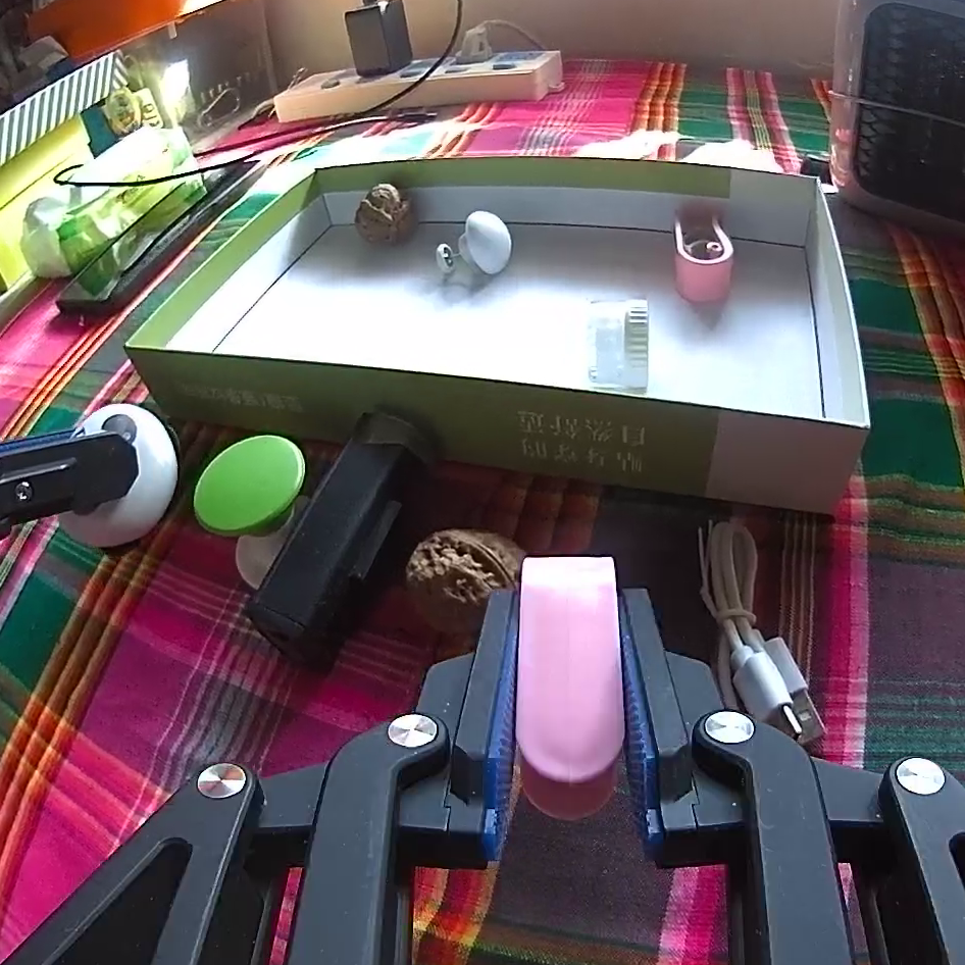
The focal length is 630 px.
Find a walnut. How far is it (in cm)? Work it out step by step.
Position in the image: (454, 569)
Edge pixels: (423, 617), (493, 533)
Size in the image = sqrt((493 - 423)**2 + (617 - 533)**2) = 109 px
True size ~ 2.5 cm
Depth = focal length * true size / size in the image = 630 * 2.5 / 109 = 14.4 cm
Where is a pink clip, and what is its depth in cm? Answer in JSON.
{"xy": [567, 694], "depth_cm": 9.9}
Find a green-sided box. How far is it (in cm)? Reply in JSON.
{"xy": [307, 325], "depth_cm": 23.9}
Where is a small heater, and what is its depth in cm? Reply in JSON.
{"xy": [953, 72], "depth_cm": 19.7}
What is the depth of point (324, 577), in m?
0.135
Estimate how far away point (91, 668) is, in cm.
14.3
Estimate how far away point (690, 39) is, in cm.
48.7
